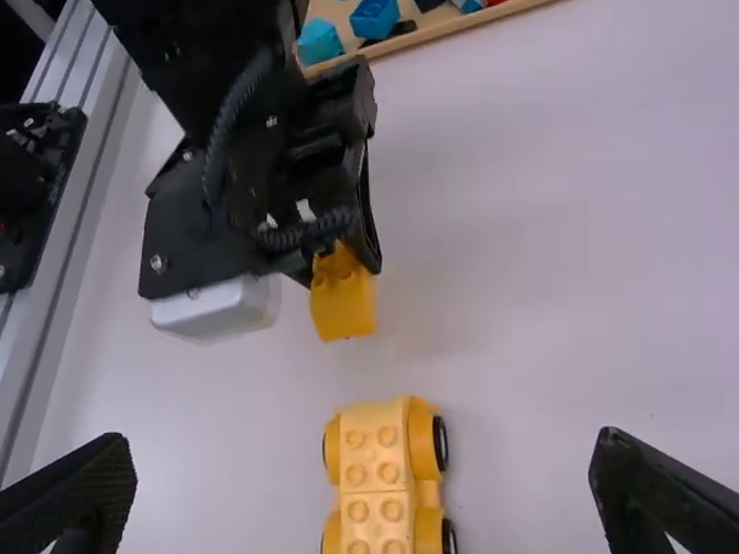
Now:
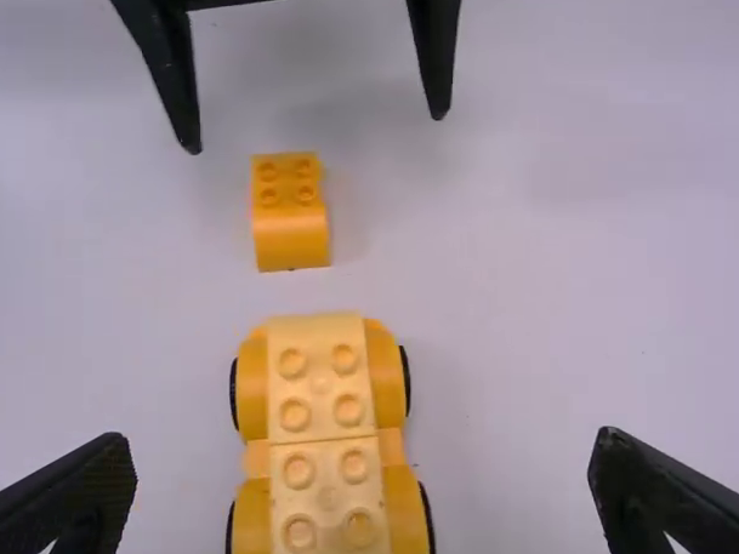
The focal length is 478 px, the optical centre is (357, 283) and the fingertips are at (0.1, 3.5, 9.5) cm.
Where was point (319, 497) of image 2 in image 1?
[370, 529]
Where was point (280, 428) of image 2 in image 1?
[347, 482]
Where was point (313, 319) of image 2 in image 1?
[370, 406]
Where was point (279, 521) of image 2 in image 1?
[346, 543]
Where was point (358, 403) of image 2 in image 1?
[394, 468]
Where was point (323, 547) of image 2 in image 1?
out of view
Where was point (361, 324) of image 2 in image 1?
[399, 411]
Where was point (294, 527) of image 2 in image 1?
[354, 548]
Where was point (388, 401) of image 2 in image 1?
[423, 462]
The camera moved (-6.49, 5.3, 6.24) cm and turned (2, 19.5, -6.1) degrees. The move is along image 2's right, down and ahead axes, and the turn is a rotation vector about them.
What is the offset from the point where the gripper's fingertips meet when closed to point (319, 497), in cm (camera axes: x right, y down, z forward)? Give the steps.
In image 1: (370, 529)
Lens distortion: small
Without the rotation = (370, 529) rotated by (-2, -19.5, 6.1) degrees = (171, 557)
Disparity in x = 171 − 319 = -148 px
Pixels from centre = 171 − 357 = -186 px
Depth = (focal length × move right − pixels from centre × move ahead) / disparity = (478 × (-6.49) − (-186) × 6.24) / (-148) = (-3102.22 − (-1160.64)) / (-148) = -1941.58 / (-148) = 13.1 cm
Right of the camera = (x − centre x) × depth / focal length = (319 − 357) × 13.1 / 478 = -1.0 cm
Down from the camera = (y − centre y) × depth / focal length = (497 − 283) × 13.1 / 478 = 5.9 cm
From the fingertips = (right, down, depth) − fingertips = (-1.0, 5.9, 13.1) − (0.1, 3.5, 9.5) = (-1.1, 2.4, 3.6) cm
Is that point where the fingertips would close? no
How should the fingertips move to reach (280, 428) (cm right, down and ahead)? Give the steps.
In image 1: (347, 482)
Lens distortion: small
Without the rotation = (347, 482) rotated by (-2, -19.5, 6.1) degrees = (150, 507)
Disparity in x = 150 − 280 = -130 px
Pixels from centre = 150 − 357 = -207 px
Depth = (focal length × move right − pixels from centre × move ahead) / disparity = (478 × (-6.49) − (-207) × 6.24) / (-130) = (-3102.22 − (-1291.68)) / (-130) = -1810.54 / (-130) = 13.9 cm
Right of the camera = (x − centre x) × depth / focal length = (280 − 357) × 13.9 / 478 = -2.2 cm
Down from the camera = (y − centre y) × depth / focal length = (428 − 283) × 13.9 / 478 = 4.2 cm
From the fingertips = (right, down, depth) − fingertips = (-2.2, 4.2, 13.9) − (0.1, 3.5, 9.5) = (-2.3, 0.7, 4.4) cm
Is that point where the fingertips would close? no
